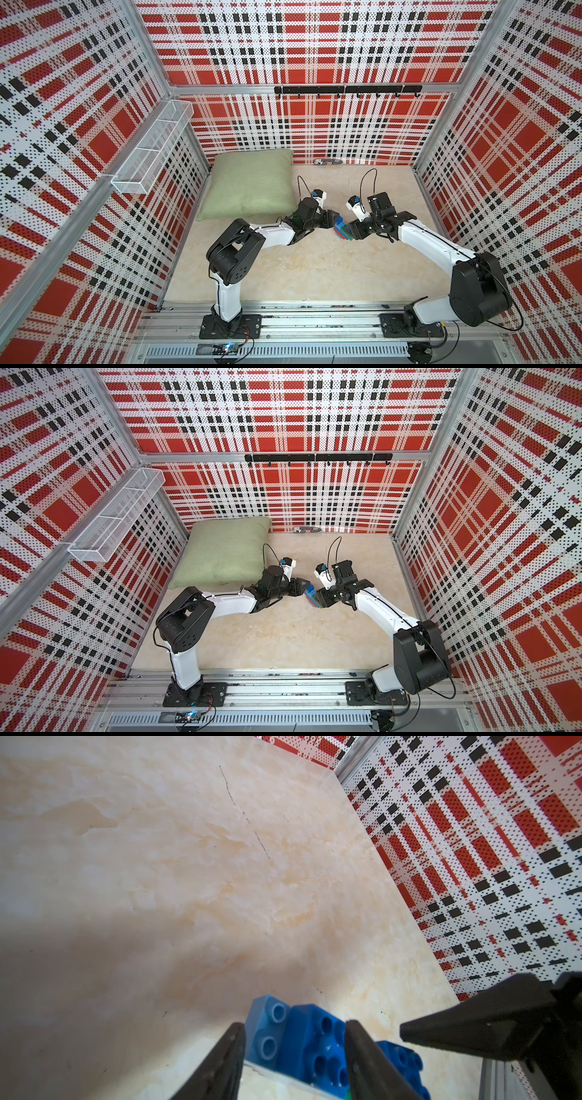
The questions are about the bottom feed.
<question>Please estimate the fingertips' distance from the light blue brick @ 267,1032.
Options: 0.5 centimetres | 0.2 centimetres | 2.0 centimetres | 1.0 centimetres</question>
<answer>2.0 centimetres</answer>
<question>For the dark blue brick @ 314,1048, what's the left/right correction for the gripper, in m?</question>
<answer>0.010 metres to the right</answer>
